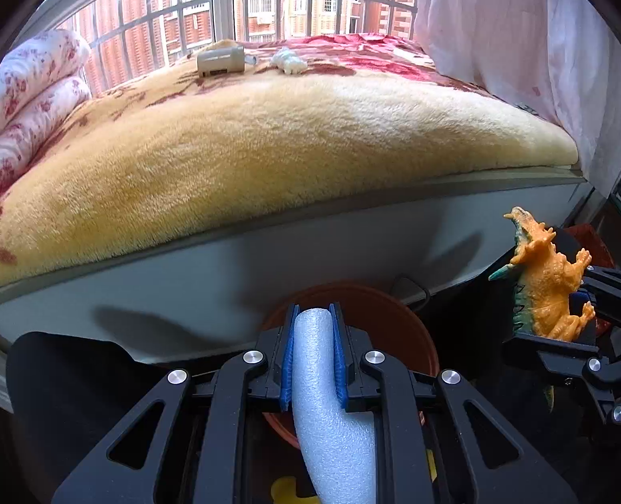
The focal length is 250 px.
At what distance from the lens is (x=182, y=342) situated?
37.4 cm

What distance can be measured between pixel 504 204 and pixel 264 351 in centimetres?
39.3

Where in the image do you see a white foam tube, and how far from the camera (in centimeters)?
(326,393), 7.4 centimeters

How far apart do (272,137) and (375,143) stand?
6.7 centimetres

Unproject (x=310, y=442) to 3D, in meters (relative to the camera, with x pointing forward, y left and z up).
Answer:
(0.063, 0.000, -0.062)

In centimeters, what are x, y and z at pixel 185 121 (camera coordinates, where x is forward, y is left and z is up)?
(13.5, 8.5, 8.8)

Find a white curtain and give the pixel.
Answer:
[534, 53]

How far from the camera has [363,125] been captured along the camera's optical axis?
0.479 feet

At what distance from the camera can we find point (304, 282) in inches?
12.12

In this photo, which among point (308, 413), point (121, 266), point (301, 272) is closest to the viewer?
point (308, 413)

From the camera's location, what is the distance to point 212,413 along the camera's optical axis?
5.2cm

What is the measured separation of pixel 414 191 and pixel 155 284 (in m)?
0.279

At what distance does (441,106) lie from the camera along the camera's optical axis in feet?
0.544

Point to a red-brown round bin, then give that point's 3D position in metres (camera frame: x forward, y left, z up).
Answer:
(394, 313), at (0.336, -0.121, -0.088)

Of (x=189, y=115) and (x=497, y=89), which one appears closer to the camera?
(x=189, y=115)

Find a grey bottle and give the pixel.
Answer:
(220, 61)

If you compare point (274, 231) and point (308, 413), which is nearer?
point (308, 413)

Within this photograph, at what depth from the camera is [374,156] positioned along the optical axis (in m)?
0.151

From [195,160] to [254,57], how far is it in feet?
1.096

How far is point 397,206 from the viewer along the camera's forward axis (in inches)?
9.09

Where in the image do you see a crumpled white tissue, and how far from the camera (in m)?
[290, 63], 0.288 m

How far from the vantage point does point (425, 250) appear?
0.327 metres
